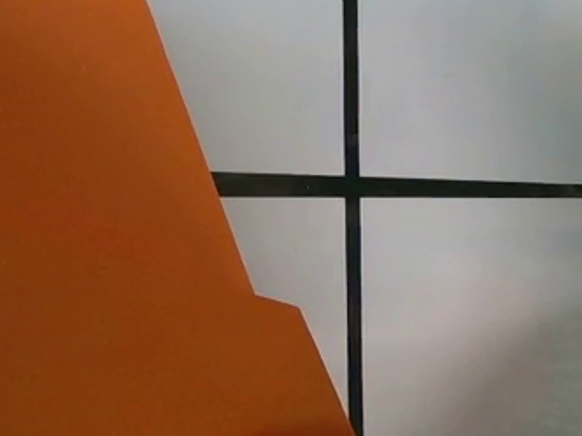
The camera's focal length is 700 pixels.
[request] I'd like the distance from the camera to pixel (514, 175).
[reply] 16.7 cm
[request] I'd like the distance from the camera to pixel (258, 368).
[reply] 11.0 cm
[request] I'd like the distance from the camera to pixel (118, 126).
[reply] 9.6 cm
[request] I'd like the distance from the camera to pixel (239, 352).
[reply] 10.8 cm
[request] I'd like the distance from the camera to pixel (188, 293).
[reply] 10.3 cm
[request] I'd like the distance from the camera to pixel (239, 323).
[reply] 10.8 cm
